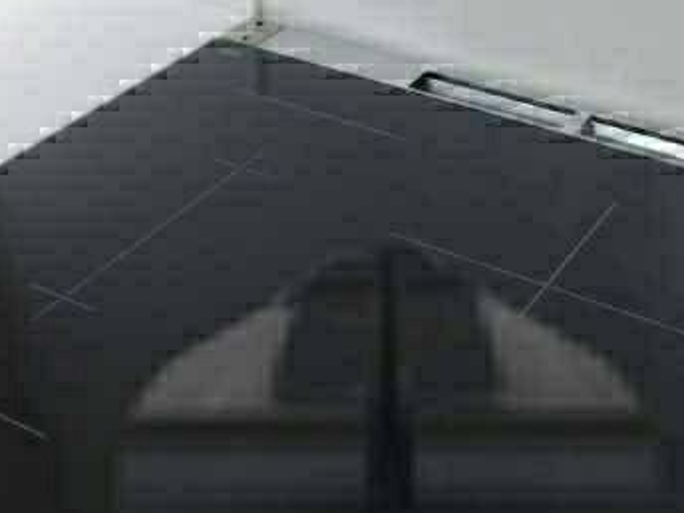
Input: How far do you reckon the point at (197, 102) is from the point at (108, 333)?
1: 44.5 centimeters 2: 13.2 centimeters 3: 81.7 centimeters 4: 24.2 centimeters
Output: 4
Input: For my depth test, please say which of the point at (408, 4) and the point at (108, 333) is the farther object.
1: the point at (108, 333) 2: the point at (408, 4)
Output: 2
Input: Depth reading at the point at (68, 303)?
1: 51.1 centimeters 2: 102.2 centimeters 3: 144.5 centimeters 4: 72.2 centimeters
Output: 4
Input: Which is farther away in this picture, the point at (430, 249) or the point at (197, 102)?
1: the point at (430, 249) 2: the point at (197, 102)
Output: 2
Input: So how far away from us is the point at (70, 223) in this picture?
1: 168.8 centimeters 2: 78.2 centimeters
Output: 2
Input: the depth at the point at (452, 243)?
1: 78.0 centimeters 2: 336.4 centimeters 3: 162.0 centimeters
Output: 1
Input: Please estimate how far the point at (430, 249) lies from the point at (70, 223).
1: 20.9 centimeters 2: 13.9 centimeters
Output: 1
